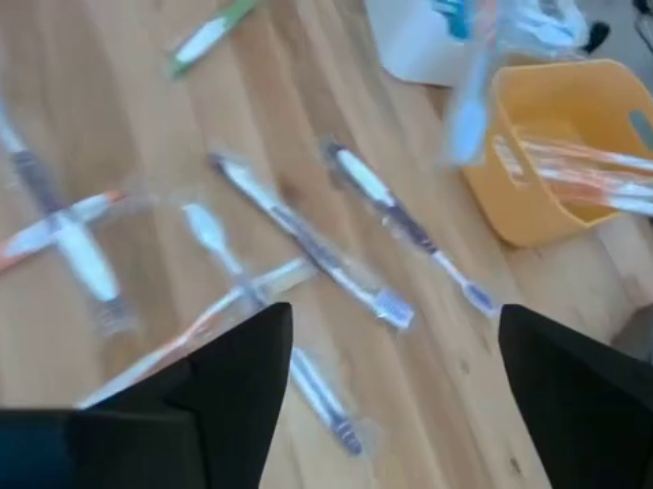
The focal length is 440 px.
**How far back from the lens is the spot at pixel [236, 356]? Give it in inches.**
3 inches

**Let me check the distance from the spot at pixel [369, 116] to the spot at pixel [236, 356]. Give it in inches.**
13 inches

**Looking at this photo, what's the depth of the spot at pixel [317, 280]? Give it in inches.**
12 inches

**Under 25 inches from the camera, the spot at pixel [403, 109]? Write 1 for yes and 0 for no.**
1

**Which sits in front relative to the camera, the spot at pixel [299, 232] or the spot at pixel [60, 262]?**
the spot at pixel [60, 262]

**What's the spatial distance between the spot at pixel [299, 232] and the spot at pixel [403, 109]? Give it in inches.**
7 inches

**Can you tell how far the spot at pixel [540, 56] is from the camera? Give it in inches.**
15 inches

